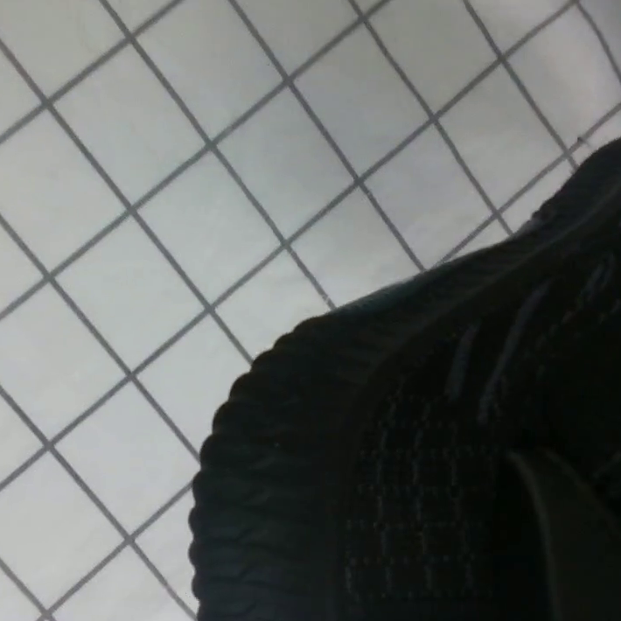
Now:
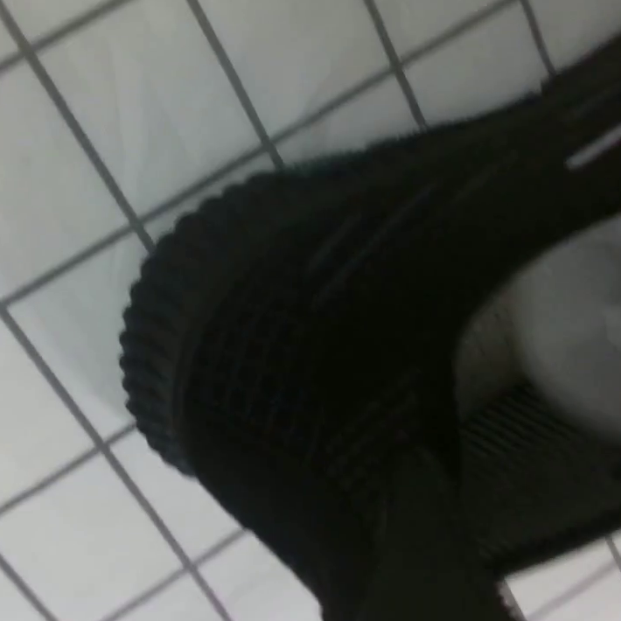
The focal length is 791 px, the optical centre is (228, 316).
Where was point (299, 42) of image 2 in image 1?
[219, 84]
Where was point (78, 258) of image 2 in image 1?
[95, 237]
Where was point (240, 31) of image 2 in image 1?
[180, 82]
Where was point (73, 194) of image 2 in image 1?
[87, 196]
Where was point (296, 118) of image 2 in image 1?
[225, 132]
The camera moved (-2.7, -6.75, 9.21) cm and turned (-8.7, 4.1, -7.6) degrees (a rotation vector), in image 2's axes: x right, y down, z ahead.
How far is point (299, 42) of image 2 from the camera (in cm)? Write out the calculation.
In image 1: (219, 84)
Lens distortion: small
Corrected for the turn = (219, 84) rotated by (8.7, -4.1, 7.6) degrees = (201, -57)
Parallax in y = -57 - 42 = -99 px
Pixels from centre = -57 - 316 = -373 px
Depth = (focal length * move down - pixels from centre * move ahead) / parallax = (791 * (-6.75) - (-373) * 9.21) / (-99) = (-5339.25 - (-3435.33)) / (-99) = -1903.92 / (-99) = 19.2 cm
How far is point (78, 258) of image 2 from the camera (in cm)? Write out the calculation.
In image 1: (95, 237)
Lens distortion: small
Corrected for the turn = (95, 237) rotated by (8.7, -4.1, 7.6) degrees = (52, 89)
Parallax in y = 89 - 258 = -169 px
Pixels from centre = 89 - 316 = -227 px
Depth = (focal length * move down - pixels from centre * move ahead) / parallax = (791 * (-6.75) - (-227) * 9.21) / (-169) = (-5339.25 - (-2090.67)) / (-169) = -3248.58 / (-169) = 19.2 cm
